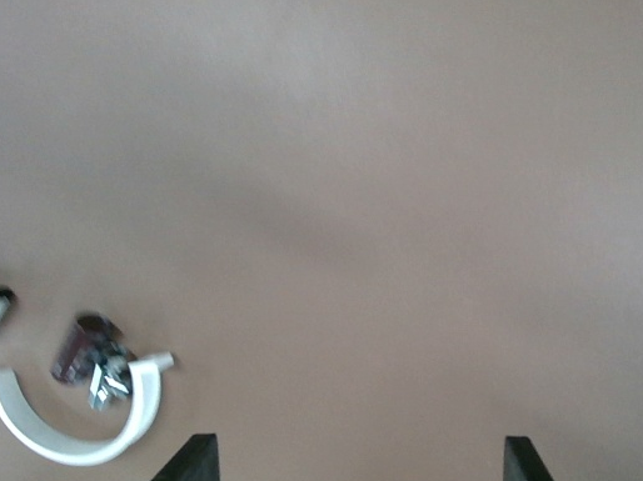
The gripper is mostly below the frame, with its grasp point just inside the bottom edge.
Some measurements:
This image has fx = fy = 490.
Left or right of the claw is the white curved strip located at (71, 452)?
left
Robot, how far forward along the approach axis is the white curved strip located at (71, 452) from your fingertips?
approximately 0.272 metres
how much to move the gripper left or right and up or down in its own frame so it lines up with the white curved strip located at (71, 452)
0.287 metres to the left, then 0.123 metres down
